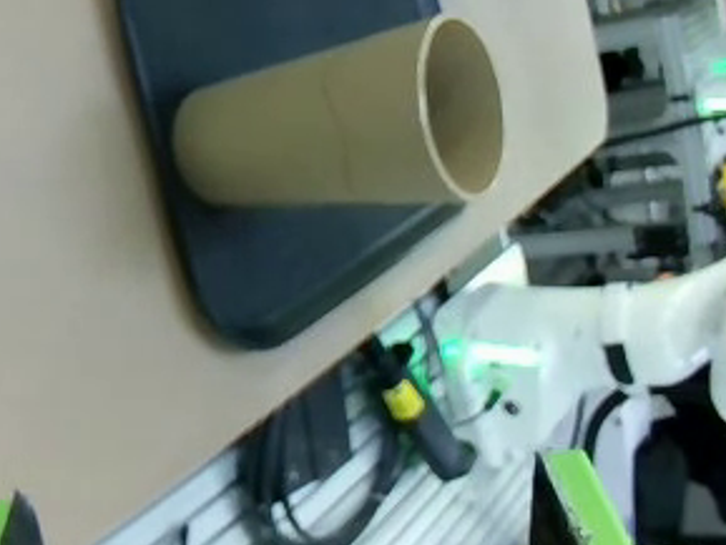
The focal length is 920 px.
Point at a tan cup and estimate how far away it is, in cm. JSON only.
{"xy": [388, 119], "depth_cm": 38.4}
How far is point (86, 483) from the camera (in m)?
0.418
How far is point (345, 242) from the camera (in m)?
0.598
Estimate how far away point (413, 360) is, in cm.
89.4
